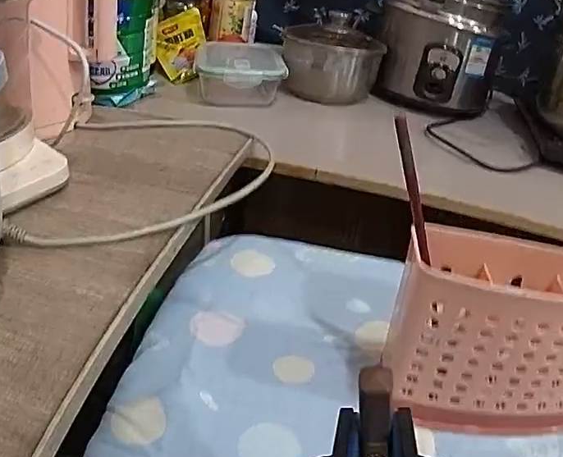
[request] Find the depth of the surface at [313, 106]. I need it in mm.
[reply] 844 millimeters.
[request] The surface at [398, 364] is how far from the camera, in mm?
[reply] 347 millimeters.
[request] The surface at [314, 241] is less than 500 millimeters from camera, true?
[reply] No.
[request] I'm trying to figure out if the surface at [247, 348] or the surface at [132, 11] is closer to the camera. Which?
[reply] The surface at [247, 348].
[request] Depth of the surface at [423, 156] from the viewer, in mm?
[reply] 726 millimeters.
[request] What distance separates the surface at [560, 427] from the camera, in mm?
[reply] 357 millimeters.
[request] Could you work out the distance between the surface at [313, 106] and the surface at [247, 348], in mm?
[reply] 529 millimeters.
